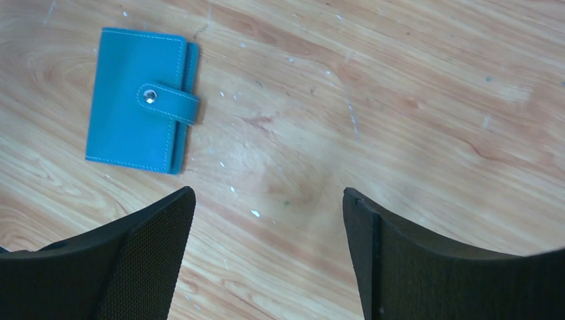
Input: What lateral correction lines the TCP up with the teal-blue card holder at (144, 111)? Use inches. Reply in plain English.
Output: Seen from the wrist camera, the teal-blue card holder is offset from the fingertips by 3.8 inches left.
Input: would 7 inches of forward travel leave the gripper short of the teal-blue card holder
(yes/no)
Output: no
